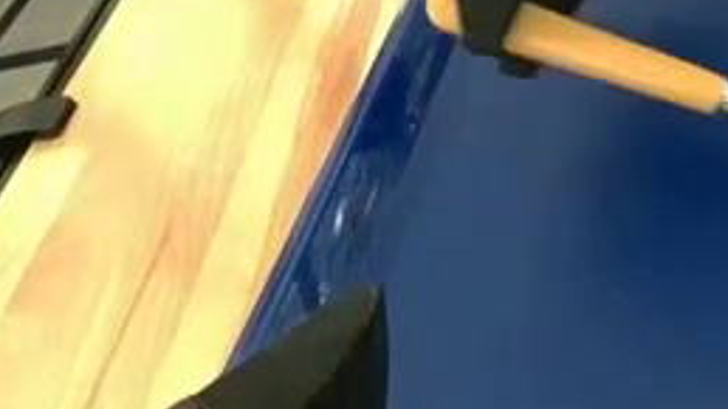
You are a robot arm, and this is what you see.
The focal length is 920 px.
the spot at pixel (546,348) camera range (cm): 28
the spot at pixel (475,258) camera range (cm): 31
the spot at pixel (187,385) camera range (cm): 32
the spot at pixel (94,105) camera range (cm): 48
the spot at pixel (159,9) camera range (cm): 53
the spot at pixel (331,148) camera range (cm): 35
